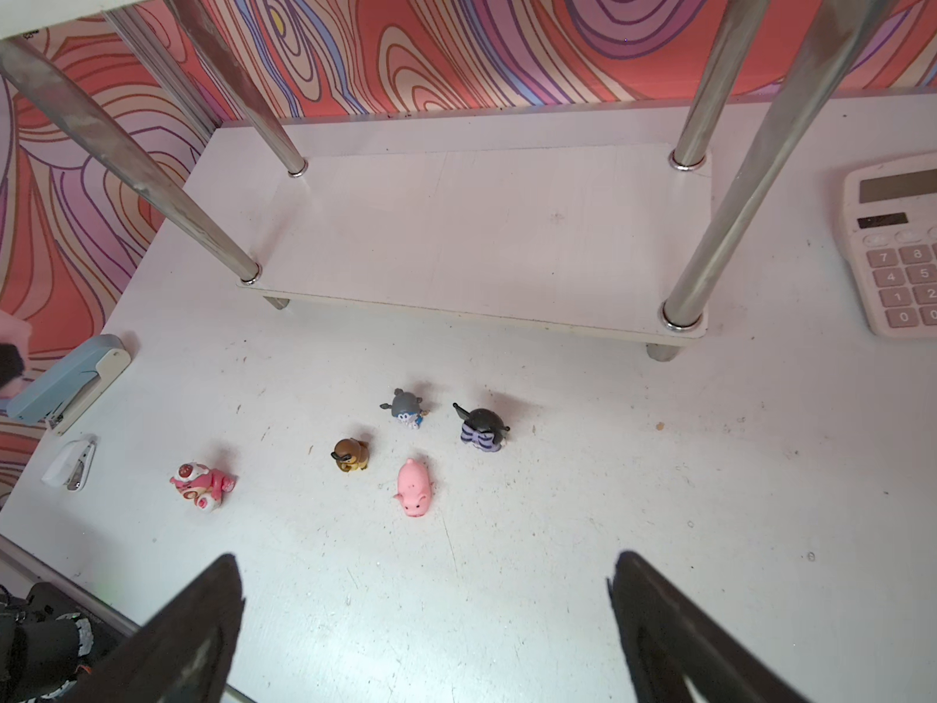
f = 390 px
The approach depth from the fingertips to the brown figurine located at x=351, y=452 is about 10 inches.
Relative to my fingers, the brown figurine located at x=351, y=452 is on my left.
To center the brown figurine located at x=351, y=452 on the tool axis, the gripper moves 3 inches to the left and 7 inches down.
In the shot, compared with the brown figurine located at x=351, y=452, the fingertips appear lower.
